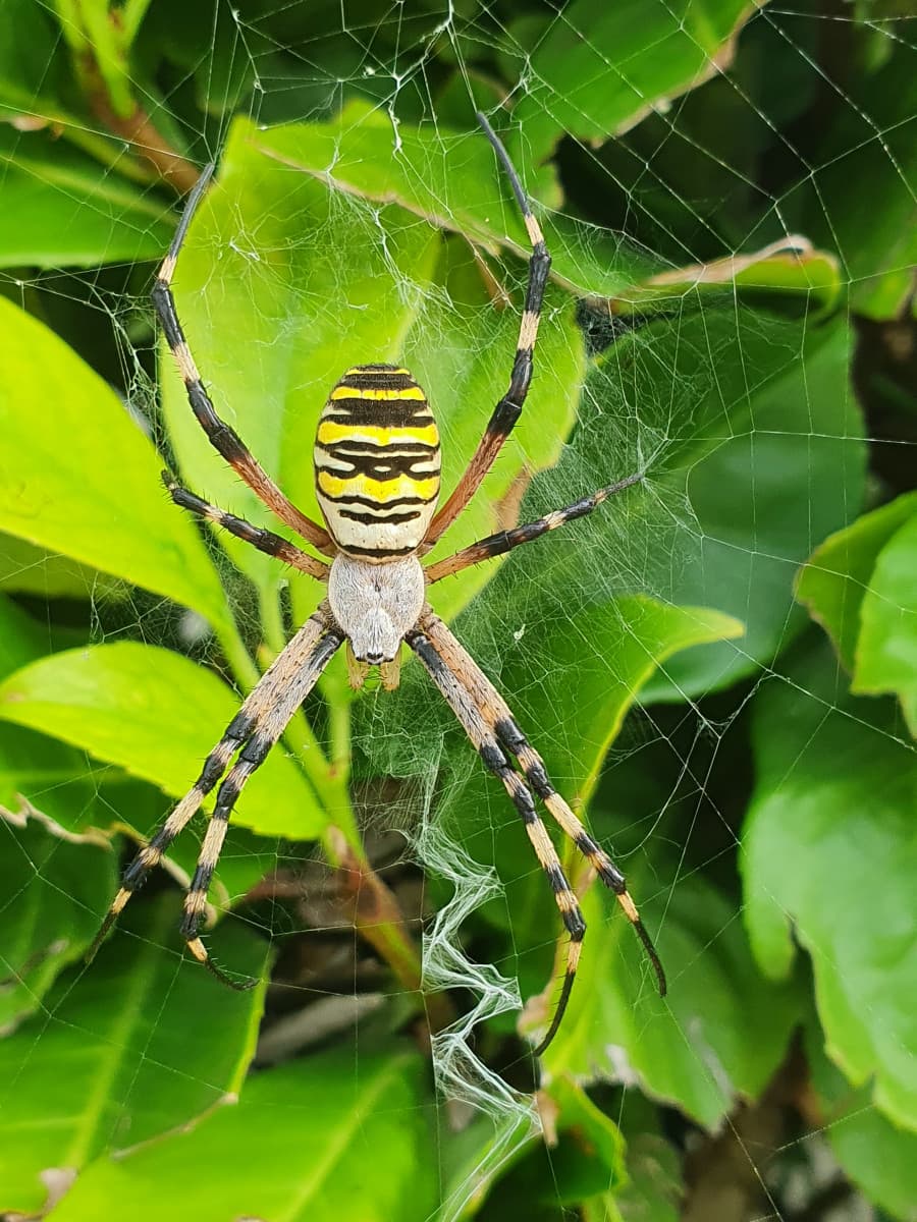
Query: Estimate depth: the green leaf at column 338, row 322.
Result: 5.8 centimetres.
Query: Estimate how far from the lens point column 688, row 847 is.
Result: 6.0 centimetres.
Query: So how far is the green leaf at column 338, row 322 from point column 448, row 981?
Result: 4.2 centimetres.
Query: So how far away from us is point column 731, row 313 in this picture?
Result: 5.4 centimetres.
